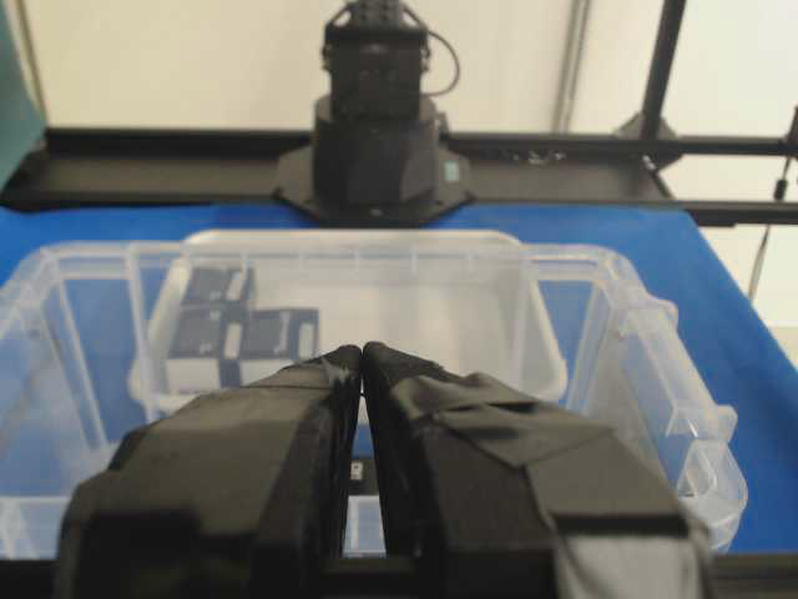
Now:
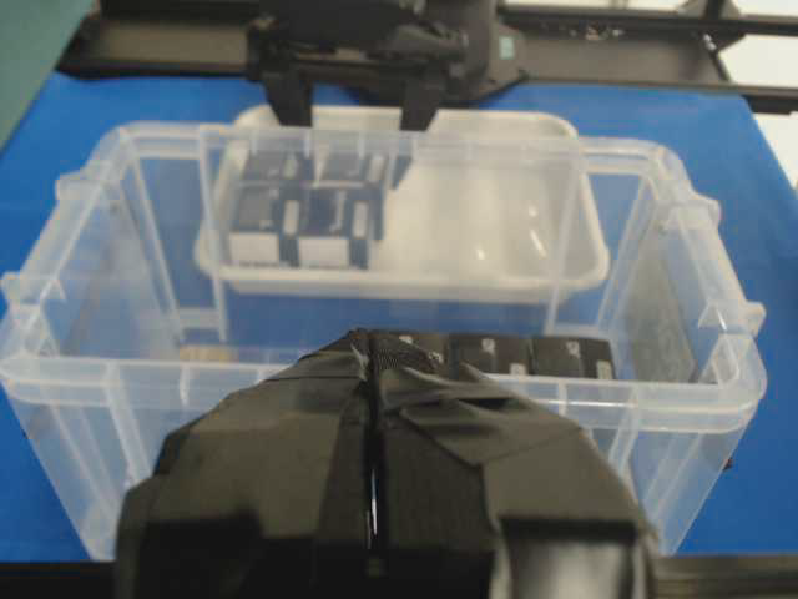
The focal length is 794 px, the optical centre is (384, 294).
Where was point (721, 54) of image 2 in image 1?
[661, 173]
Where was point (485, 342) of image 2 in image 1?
hidden
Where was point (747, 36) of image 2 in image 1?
[685, 156]
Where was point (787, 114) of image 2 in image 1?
[731, 226]
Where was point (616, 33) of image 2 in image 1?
[558, 156]
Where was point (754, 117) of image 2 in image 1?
[700, 230]
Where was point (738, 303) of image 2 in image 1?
[707, 406]
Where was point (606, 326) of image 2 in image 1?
hidden
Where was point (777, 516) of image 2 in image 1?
out of view
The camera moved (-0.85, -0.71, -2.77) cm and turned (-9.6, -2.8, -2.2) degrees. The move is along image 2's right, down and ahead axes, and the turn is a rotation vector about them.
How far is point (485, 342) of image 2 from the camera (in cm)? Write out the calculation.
Same point in image 1: hidden, so can't triangulate
Estimated depth ≈ 50.3 cm
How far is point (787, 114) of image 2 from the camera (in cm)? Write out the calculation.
Same point in image 1: (731, 226)
Lens distortion: small
With the camera's turn undone = (731, 226) rotated by (9.6, 2.8, 2.2) degrees = (794, 101)
Shift in y = 101 - 114 = -13 px
Pixels from centre = 101 - 294 = -193 px
Depth = (focal length · move down - pixels from centre · move ahead) / shift = (794 · (-0.71) - (-193) · (-2.77)) / (-13) = (-563.74 - 534.61) / (-13) = -1098.35 / (-13) = 84.5 cm
